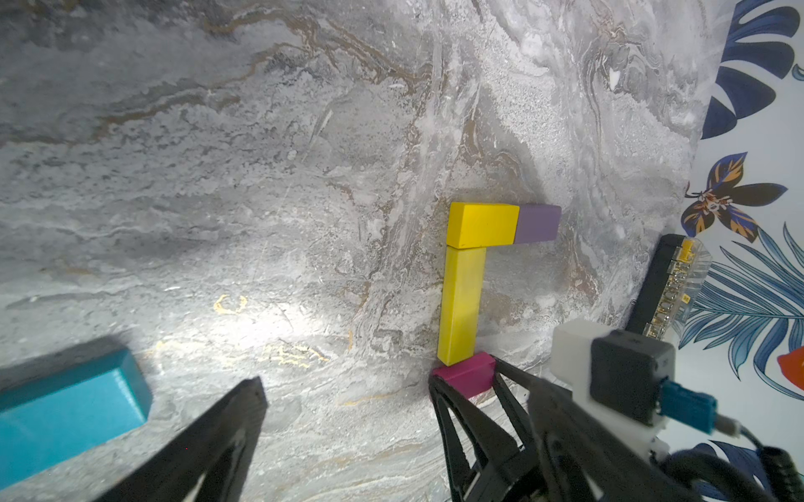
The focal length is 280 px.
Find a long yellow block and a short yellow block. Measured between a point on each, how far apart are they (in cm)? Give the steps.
Long yellow block: at (465, 267), depth ~ 20.5 cm
Short yellow block: at (481, 225), depth ~ 20.3 cm
Difference in the image plane ~ 3.1 cm
Depth difference = 20.5 - 20.3 = 0.2 cm
Straight-line distance = sqrt(difference in the image plane**2 + depth difference**2) = sqrt(3.1**2 + 0.2**2) = 3.1 cm
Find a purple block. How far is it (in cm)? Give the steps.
Position in the image: (537, 224)
Edge pixels: (537, 242), (538, 204)
Apparent size = sqrt((538 - 537)**2 + (242 - 204)**2) = 38 px
Real size ~ 3.0 cm
Distance = focal length * real size / apparent size = 280 * 3.0 / 38 = 22.1 cm
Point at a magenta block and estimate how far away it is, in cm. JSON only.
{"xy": [470, 375], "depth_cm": 23.5}
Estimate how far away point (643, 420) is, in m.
0.155
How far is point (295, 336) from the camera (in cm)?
16.5
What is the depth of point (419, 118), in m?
0.176
